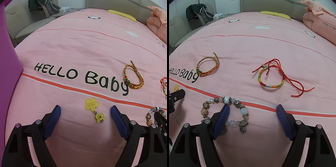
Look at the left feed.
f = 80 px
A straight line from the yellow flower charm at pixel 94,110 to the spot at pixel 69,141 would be six centimetres long.
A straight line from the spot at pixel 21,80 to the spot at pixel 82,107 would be fifteen centimetres long.
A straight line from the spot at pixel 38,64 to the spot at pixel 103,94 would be fifteen centimetres long.
